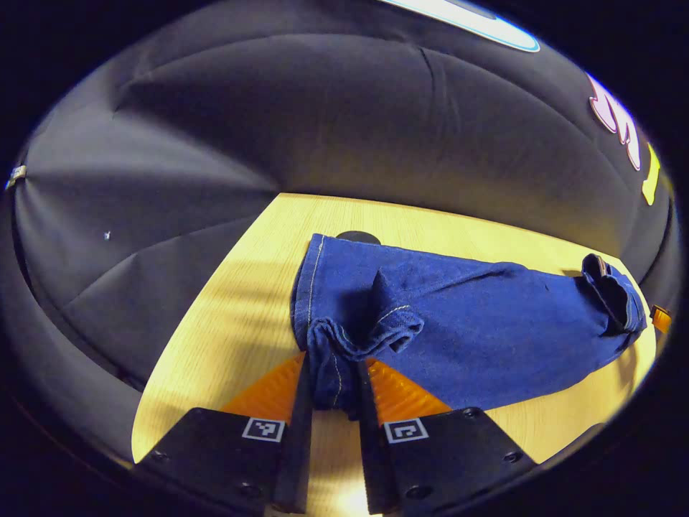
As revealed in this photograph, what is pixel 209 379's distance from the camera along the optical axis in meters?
0.134

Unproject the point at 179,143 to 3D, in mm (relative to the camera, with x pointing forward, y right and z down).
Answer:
(228, -236, -190)

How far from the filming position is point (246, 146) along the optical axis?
0.265 meters

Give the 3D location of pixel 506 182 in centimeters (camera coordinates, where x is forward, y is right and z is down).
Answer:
(27.3, 25.1, -13.4)

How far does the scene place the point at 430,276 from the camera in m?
0.194

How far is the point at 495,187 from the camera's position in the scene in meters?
0.287

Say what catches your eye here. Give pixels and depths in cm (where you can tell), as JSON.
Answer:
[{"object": "wooden table", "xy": [224, 323], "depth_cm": 17.7}, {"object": "waist", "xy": [611, 298]}, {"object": "bunched cuffs", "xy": [339, 352], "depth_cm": 13.7}]

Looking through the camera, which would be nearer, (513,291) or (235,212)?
(513,291)

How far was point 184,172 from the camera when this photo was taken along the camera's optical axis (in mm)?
262

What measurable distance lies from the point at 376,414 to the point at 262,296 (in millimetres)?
166

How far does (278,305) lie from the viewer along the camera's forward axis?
0.652ft

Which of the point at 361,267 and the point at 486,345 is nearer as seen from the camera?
the point at 486,345

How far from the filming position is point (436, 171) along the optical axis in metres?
0.287

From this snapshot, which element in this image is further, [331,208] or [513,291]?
[331,208]

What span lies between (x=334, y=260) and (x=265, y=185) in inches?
8.22

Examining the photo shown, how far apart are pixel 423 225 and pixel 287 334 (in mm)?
249

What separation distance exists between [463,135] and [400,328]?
27.4 centimetres

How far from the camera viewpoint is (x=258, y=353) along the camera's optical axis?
0.159 metres
